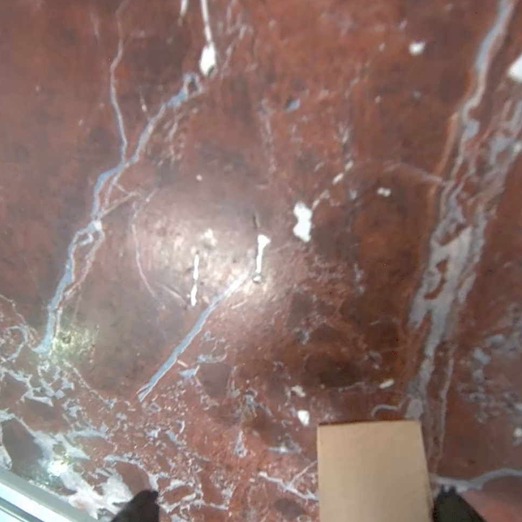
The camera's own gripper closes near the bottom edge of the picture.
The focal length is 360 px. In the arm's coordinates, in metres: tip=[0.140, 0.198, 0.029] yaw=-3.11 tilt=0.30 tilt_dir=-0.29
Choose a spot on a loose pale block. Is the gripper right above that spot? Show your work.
Loose pale block: at (372, 484)
Where the gripper would land: (308, 444)
Error right in the image ~ 0.020 m
Error up in the image ~ 0.004 m
Image right, in the arm's axes = (cos(yaw), sin(yaw)) = (cos(-3.11), sin(-3.11)) = (-1.000, -0.032)
Image up, in the arm's axes = (-sin(yaw), cos(yaw)) = (0.032, -1.000)
Move = error right * image right + error up * image up = 0.020 * (-1.000, -0.032) + 0.004 * (0.032, -1.000) = (-0.020, -0.005) m
Target = tip + move = (0.140, 0.198) + (-0.020, -0.005) = (0.120, 0.193) m
Length of the move = sqrt((-0.020)**2 + (-0.005)**2) = 0.021 m
Lined up (within 0.02 m)? 0.021 >= 0.02, so no
